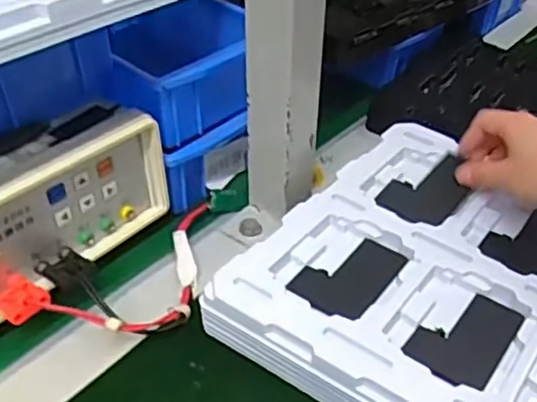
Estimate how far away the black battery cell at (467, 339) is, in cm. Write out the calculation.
Edges: (485, 297), (438, 377)
Physical size: about 6.3 cm
Apparent size = sqrt((485 - 438)^2 + (377 - 297)^2) = 93 px
Focal length: about 620 px
Distance from the camera = focal length * physical size / apparent size = 620 * 6.3 / 93 = 42.0 cm
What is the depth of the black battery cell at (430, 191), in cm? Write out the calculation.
Edges: (375, 202), (463, 159)
Physical size: about 8.1 cm
Apparent size = sqrt((463 - 375)^2 + (202 - 159)^2) = 98 px
Distance from the camera = focal length * physical size / apparent size = 620 * 8.1 / 98 = 51.2 cm
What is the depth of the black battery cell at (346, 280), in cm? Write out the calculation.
Edges: (379, 243), (314, 308)
Physical size: about 6.6 cm
Apparent size = sqrt((379 - 314)^2 + (308 - 243)^2) = 92 px
Distance from the camera = focal length * physical size / apparent size = 620 * 6.6 / 92 = 44.5 cm
